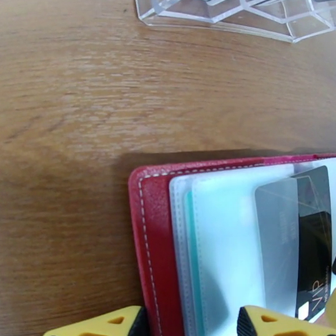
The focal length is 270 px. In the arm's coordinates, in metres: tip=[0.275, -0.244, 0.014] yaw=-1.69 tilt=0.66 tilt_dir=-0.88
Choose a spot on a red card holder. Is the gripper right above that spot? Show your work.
Red card holder: pixel (151, 250)
Spot straight below the gripper: (202, 312)
Error right in the picture ≈ -0.018 m
Error up in the picture ≈ 0.027 m
Picture right, in the arm's axes = (cos(yaw), sin(yaw)) = (cos(-1.69), sin(-1.69)) = (-0.119, -0.993)
Picture up, in the arm's axes = (-sin(yaw), cos(yaw)) = (0.993, -0.119)
Move = error right × picture right + error up × picture up = -0.018 × (-0.119, -0.993) + 0.027 × (0.993, -0.119) = (0.029, 0.015) m
New position = tip + move = (0.275, -0.244) + (0.029, 0.015) = (0.304, -0.229) m
Length of the move = √(0.029² + 0.015²) = 0.033 m
Lined up (within 0.02 m)? 0.033 ≥ 0.02, so no
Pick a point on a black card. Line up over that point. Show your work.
Black card: pixel (313, 237)
Spot straight below the gripper: (202, 312)
Error right in the picture ≈ 0.062 m
Error up in the picture ≈ 0.022 m
Picture right, in the arm's axes = (cos(yaw), sin(yaw)) = (cos(-1.69), sin(-1.69)) = (-0.119, -0.993)
Picture up, in the arm's axes = (-sin(yaw), cos(yaw)) = (0.993, -0.119)
Move = error right × picture right + error up × picture up = 0.062 × (-0.119, -0.993) + 0.022 × (0.993, -0.119) = (0.014, -0.064) m
New position = tip + move = (0.275, -0.244) + (0.014, -0.064) = (0.289, -0.308) m
Length of the move = √(0.014² + (-0.064)²) = 0.066 m
Lined up before moving (within 0.02 m)? 0.066 ≥ 0.02, so no
